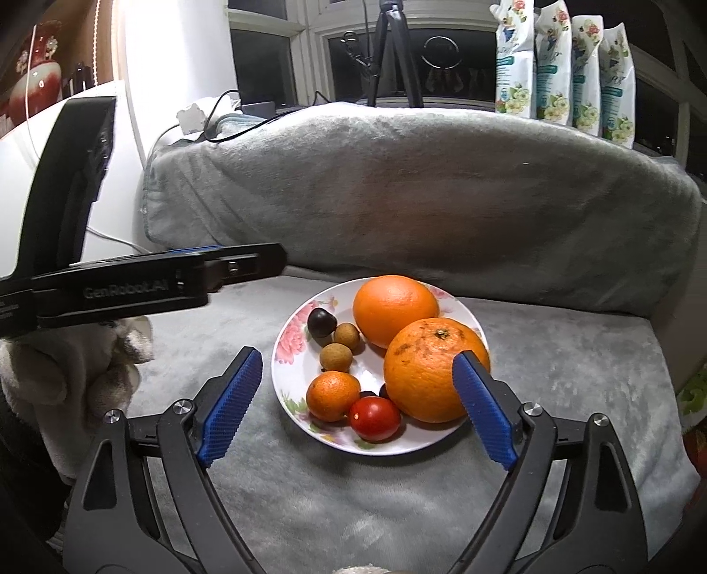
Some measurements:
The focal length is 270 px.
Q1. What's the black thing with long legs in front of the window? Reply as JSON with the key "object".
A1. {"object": "tripod"}

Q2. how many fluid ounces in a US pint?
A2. There are 16 US fluid ounces in a US pint.

Q3. Compute the depth of the red tomato near (374, 417) in camera coordinates. In cm, please. Tell me briefly.
A3. Roughly 15.1 centimetres from the viewpoint.

Q4. What depth does the camera see the white flowered plate near (290, 342) at? In cm, please. Tell me briefly.
A4. 23.2 centimetres or so.

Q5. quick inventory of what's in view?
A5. A plate of mixed fruit on a grey covered seat, gripper jaws, a second gripper held in a gloved hand, a tripod, and some floral packs by the windows.

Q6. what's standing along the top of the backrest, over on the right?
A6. White floral-print packs

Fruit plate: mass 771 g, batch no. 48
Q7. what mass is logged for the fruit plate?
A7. The fruit plate's mass is logged as 771 g.

